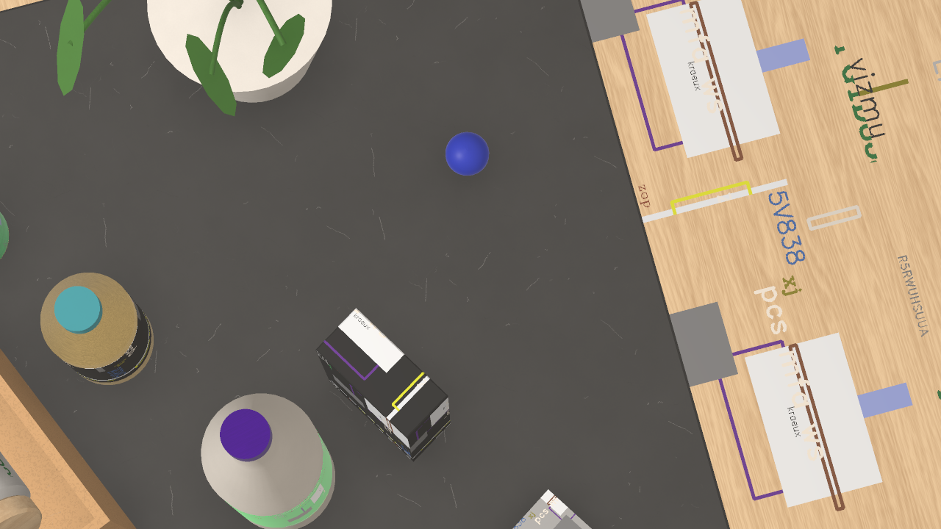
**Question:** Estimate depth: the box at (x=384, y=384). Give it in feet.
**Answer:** 5.6 feet

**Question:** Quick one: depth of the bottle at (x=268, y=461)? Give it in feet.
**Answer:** 5.3 feet

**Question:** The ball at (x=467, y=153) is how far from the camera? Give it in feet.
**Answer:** 6.2 feet

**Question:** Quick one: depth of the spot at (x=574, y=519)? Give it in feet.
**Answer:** 6.1 feet

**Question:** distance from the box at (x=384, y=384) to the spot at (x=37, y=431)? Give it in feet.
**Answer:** 0.7 feet

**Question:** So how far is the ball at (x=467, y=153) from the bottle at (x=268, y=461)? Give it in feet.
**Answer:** 1.1 feet

